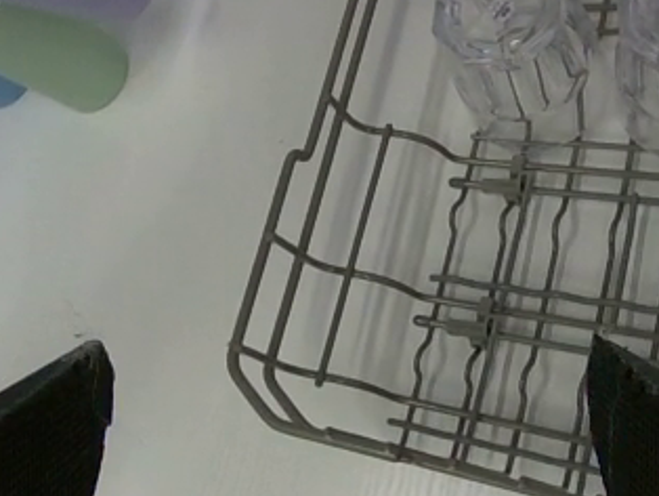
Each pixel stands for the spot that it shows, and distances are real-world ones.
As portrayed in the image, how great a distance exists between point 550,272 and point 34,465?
1.155 ft

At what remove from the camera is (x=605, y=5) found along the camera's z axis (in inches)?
18.25

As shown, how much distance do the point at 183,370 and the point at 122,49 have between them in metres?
0.262

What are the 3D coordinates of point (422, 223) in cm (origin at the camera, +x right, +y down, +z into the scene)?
(5.5, -1.4, 47.8)

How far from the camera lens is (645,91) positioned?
376 millimetres

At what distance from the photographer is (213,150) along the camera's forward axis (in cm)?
56.8

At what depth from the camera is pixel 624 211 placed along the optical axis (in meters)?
0.426

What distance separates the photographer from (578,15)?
1.283ft

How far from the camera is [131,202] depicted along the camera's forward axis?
1.922ft

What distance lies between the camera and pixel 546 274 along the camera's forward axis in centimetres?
43.2

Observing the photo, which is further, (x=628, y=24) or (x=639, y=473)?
(x=628, y=24)

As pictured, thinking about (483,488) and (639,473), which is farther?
(483,488)

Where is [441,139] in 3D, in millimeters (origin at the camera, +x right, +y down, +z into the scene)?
(68, -65, 491)

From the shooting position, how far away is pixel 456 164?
0.480m

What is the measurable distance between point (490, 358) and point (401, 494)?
8.6 centimetres

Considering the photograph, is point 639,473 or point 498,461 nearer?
point 639,473

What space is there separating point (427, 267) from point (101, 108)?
0.997 feet

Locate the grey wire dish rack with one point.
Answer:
(317,162)
